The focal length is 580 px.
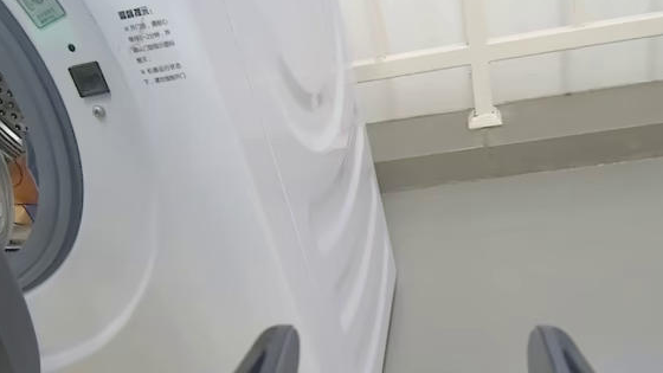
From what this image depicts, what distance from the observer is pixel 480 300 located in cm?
76.6

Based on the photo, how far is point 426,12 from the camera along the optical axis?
1052 millimetres

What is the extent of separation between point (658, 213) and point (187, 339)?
0.726 metres

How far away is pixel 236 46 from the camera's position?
1.285 ft

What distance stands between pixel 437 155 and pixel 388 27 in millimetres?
245

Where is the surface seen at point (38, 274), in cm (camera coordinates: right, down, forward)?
(-23.2, 7.0, 48.1)

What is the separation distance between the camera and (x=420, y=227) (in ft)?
3.230

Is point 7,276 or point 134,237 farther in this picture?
point 134,237

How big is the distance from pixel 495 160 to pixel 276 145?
70.7 centimetres

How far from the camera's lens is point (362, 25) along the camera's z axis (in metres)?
1.079

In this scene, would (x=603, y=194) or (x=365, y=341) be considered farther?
(x=603, y=194)

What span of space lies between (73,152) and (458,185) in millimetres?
796

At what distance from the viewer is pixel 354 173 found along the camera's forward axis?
2.012 feet

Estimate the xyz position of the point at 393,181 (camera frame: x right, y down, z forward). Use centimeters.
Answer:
(11.7, -1.0, 108.4)

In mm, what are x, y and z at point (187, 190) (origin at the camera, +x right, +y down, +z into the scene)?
(-94, 3, 398)

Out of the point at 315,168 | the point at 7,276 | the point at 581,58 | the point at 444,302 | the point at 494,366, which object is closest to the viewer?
the point at 7,276

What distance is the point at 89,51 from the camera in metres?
0.385

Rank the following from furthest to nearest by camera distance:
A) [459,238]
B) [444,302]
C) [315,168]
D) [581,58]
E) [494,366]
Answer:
[581,58], [459,238], [444,302], [494,366], [315,168]

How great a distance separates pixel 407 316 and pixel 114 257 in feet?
1.412

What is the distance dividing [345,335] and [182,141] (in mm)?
242

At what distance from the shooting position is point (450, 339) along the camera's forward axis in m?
0.709

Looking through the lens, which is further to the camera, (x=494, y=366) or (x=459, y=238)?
(x=459, y=238)

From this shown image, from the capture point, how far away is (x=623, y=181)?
0.960m
